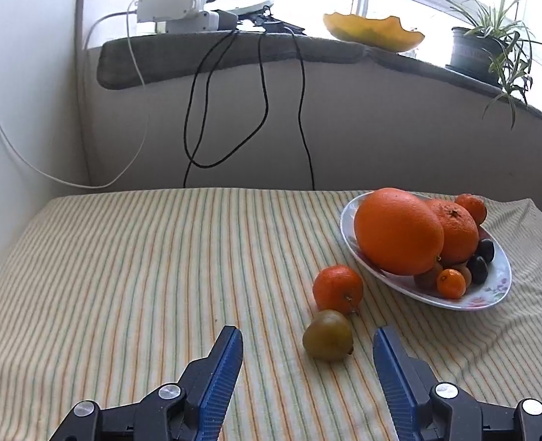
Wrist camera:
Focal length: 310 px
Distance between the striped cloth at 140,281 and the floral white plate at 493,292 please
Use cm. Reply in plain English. The striped cloth at 140,281 and the floral white plate at 493,292 sit about 30.4 cm from each other.
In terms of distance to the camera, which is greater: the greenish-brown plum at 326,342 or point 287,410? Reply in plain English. Between the greenish-brown plum at 326,342 and point 287,410, the greater distance from the camera belongs to the greenish-brown plum at 326,342.
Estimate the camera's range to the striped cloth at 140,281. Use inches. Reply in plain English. The camera is separated from the striped cloth at 140,281 by 9.4 in.
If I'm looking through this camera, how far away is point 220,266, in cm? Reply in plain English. The distance from the camera to point 220,266 is 25.7 cm.
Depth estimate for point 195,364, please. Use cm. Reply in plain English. Point 195,364 is at a depth of 9.0 cm.
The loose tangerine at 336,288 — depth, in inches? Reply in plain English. From the lens, the loose tangerine at 336,288 is about 8.1 in away.
